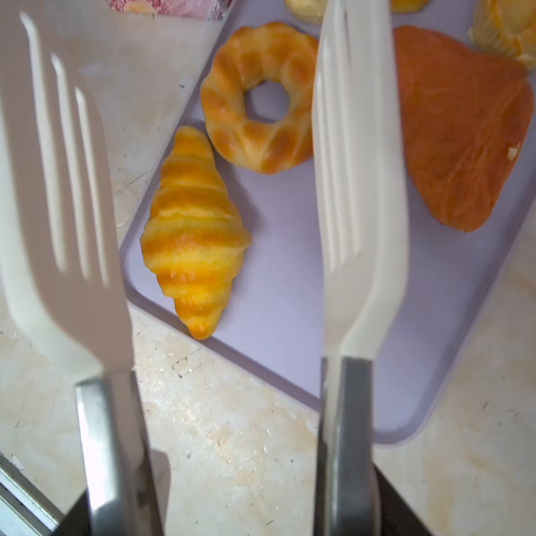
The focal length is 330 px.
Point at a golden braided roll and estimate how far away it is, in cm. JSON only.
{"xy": [271, 51], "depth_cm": 24.7}
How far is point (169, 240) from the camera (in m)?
0.228
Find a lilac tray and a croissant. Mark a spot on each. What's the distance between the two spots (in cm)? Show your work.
Lilac tray: pixel (268, 334), depth ≈ 26.6 cm
Croissant: pixel (196, 240), depth ≈ 22.4 cm
Offset in the image plane ≈ 8.6 cm
Depth offset = 26.6 - 22.4 = 4.2 cm
Distance = sqrt(offset in the image plane^2 + depth offset^2) = sqrt(8.6^2 + 4.2^2) = 9.6 cm
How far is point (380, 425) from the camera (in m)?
0.255
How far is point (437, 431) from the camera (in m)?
0.255
